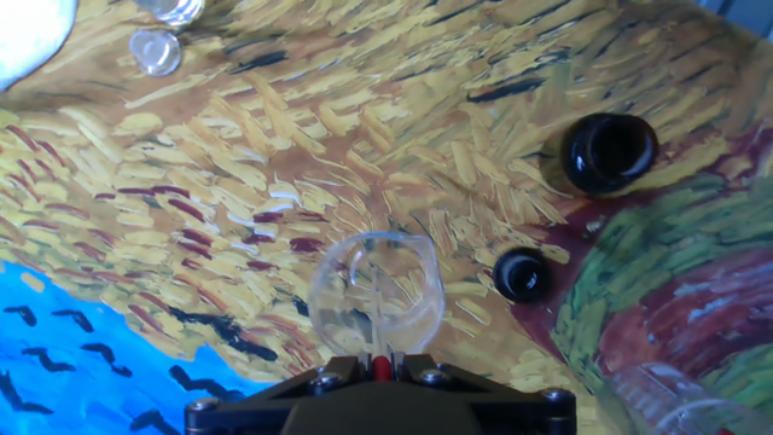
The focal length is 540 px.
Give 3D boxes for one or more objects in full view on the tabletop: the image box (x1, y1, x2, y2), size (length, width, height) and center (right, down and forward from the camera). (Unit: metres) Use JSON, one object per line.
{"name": "dark brown glass bottle", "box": [540, 114, 659, 196], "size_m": [0.049, 0.049, 0.101], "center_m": [0.143, -0.045, 0.387]}
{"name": "black bottle cap", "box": [493, 248, 552, 302], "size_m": [0.042, 0.040, 0.023], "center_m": [0.107, 0.045, 0.430]}

